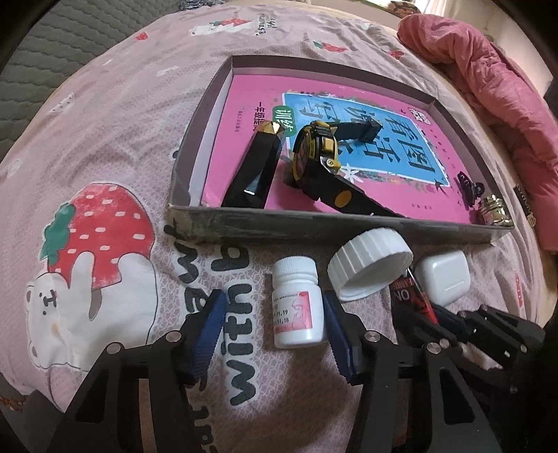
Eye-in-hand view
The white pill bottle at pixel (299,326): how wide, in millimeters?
Around 25 mm

